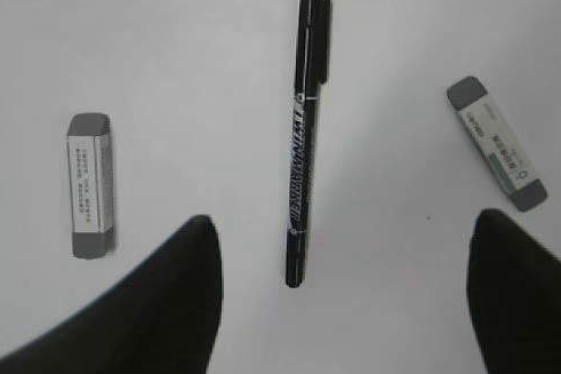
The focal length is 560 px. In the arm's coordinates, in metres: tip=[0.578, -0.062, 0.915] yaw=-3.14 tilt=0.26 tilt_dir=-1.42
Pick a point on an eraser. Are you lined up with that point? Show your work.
Eraser: pixel (89, 132)
Going straight down, the gripper lands at: (354, 144)
Error right in the picture ≈ -0.118 m
Error up in the picture ≈ 0.007 m
Picture right, in the arm's axes = (cos(yaw), sin(yaw)) = (cos(-3.14), sin(-3.14)) = (-1.000, -0.002)
Picture up, in the arm's axes = (-sin(yaw), cos(yaw)) = (0.002, -1.000)
Move = error right * picture right + error up * picture up = -0.118 * (-1.000, -0.002) + 0.007 * (0.002, -1.000) = (0.118, -0.007) m
Goal = tip + move = (0.578, -0.062) + (0.118, -0.007) = (0.696, -0.069) m
Length of the move = sqrt(0.118^2 + (-0.007)^2) = 0.118 m
Lined up (within 0.02 m)? 0.118 >= 0.02, so no
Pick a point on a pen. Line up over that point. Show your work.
Pen: pixel (314, 10)
Going straight down, the gripper lands at: (354, 144)
Error right in the picture ≈ -0.017 m
Error up in the picture ≈ 0.060 m
Picture right, in the arm's axes = (cos(yaw), sin(yaw)) = (cos(-3.14), sin(-3.14)) = (-1.000, -0.002)
Picture up, in the arm's axes = (-sin(yaw), cos(yaw)) = (0.002, -1.000)
Move = error right * picture right + error up * picture up = -0.017 * (-1.000, -0.002) + 0.060 * (0.002, -1.000) = (0.017, -0.060) m
Goal = tip + move = (0.578, -0.062) + (0.017, -0.060) = (0.595, -0.122) m
Length of the move = sqrt(0.017^2 + (-0.060)^2) = 0.062 m
Lined up already (within 0.02 m)? 0.062 >= 0.02, so no
